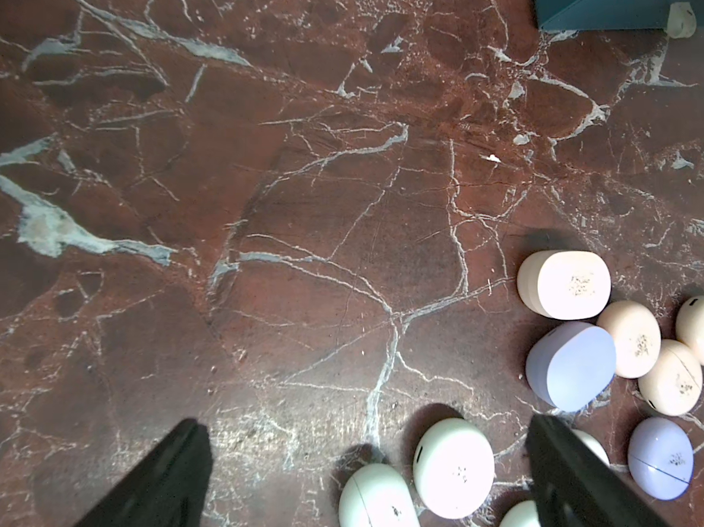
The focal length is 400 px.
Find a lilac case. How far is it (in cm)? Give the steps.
Pixel: (572, 358)
Opposite edges: (538, 395), (606, 332)
Apparent size = √((606 - 538)² + (395 - 332)²) = 93 px
Real size ≈ 6.0 cm
Distance from the camera = focal length × real size / apparent size = 400 × 6.0 / 93 = 25.8 cm
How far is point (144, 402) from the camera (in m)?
0.20
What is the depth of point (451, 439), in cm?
22.9
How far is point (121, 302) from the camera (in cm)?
19.5
